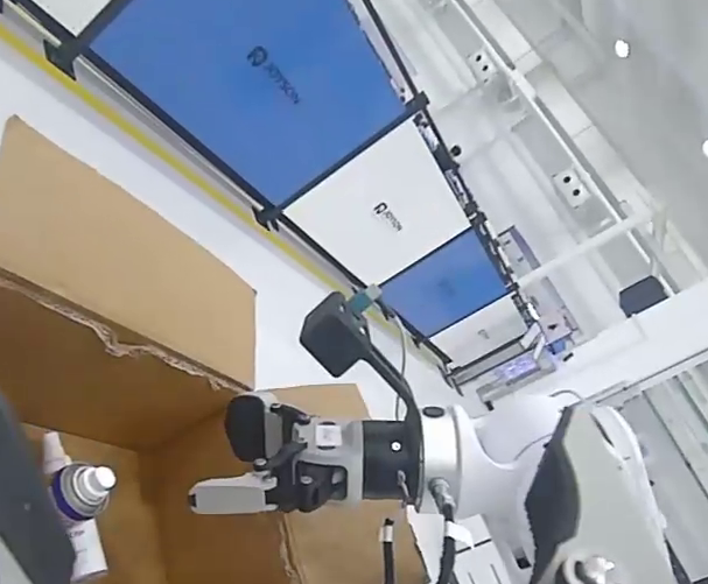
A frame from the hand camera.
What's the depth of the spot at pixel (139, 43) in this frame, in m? The photo places the spot at pixel (139, 43) at a depth of 2.25 metres.
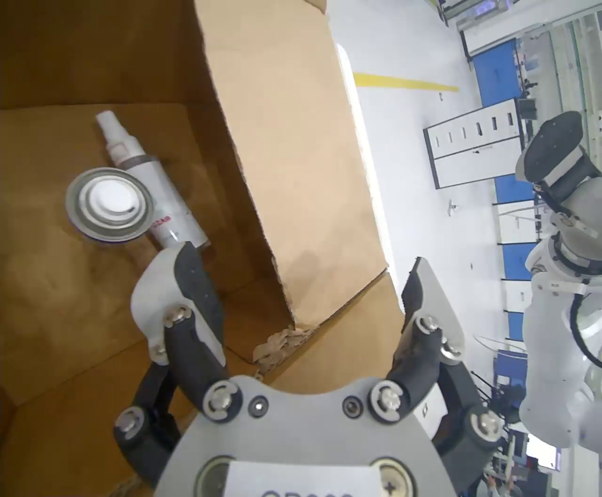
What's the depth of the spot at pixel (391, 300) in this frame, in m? The photo places the spot at pixel (391, 300) at a depth of 0.22 metres.
